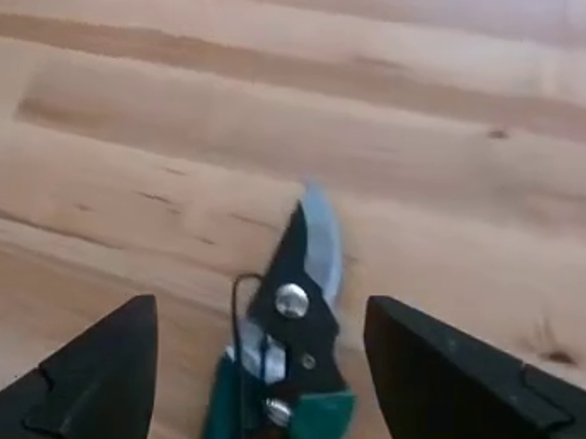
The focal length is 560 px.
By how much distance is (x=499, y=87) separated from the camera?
246 mm

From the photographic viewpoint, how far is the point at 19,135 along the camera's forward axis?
24.0 cm

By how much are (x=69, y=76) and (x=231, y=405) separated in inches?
6.61

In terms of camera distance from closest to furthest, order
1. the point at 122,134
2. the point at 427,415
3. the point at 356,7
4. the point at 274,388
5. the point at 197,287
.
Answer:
the point at 427,415 < the point at 274,388 < the point at 197,287 < the point at 122,134 < the point at 356,7

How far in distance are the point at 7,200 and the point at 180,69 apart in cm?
9.8

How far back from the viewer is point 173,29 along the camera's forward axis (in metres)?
0.26

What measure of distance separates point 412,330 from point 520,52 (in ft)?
0.67

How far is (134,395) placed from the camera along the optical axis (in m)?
0.08

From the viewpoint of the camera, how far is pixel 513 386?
0.07m

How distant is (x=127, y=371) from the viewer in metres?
0.08

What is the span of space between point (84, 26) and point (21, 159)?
75 millimetres

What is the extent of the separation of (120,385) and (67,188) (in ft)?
0.58

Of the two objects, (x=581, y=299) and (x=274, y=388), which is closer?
(x=274, y=388)

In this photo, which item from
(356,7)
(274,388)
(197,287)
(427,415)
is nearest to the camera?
(427,415)

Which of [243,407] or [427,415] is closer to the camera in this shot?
[427,415]

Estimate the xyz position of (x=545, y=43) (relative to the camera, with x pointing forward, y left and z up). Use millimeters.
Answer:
(256, -108, 77)

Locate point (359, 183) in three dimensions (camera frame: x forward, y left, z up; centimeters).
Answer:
(23.0, -2.6, 1.4)

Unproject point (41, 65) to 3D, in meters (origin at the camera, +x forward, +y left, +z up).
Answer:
(0.253, 0.121, 0.074)

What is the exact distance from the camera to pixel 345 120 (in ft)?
0.79

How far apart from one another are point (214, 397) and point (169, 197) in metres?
0.08

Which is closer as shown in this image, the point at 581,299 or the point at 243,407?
the point at 243,407

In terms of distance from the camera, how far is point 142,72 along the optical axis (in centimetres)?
25.0

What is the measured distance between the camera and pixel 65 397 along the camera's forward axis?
62mm
